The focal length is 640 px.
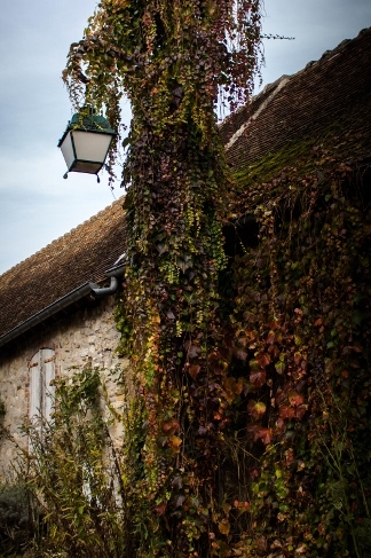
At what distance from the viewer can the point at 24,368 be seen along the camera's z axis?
10265 millimetres

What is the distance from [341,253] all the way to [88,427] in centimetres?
308

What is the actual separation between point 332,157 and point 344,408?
2215 millimetres

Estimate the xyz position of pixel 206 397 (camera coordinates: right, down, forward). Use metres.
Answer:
(0.18, 1.00, 5.45)

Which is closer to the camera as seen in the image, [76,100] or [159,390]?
[159,390]

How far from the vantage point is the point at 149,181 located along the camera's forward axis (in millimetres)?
5795

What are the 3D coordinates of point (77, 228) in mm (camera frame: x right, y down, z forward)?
(-2523, -1177, 14851)

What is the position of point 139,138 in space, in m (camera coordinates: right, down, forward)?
(-0.43, -1.31, 5.92)

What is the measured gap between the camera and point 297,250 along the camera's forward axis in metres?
5.36

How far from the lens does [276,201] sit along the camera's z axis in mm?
5479

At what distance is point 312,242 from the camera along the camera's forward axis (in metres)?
5.23

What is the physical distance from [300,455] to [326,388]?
69 cm

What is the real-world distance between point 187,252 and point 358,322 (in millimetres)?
1671

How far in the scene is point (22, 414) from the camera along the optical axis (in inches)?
405

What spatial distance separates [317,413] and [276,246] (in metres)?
1.42

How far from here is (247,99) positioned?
6.35 metres

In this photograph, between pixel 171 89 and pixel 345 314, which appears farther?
pixel 171 89

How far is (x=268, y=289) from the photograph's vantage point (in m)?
5.65

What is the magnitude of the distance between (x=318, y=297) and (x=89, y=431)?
2621 mm

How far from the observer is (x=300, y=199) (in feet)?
17.5

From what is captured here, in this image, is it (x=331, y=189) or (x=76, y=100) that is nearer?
(x=331, y=189)
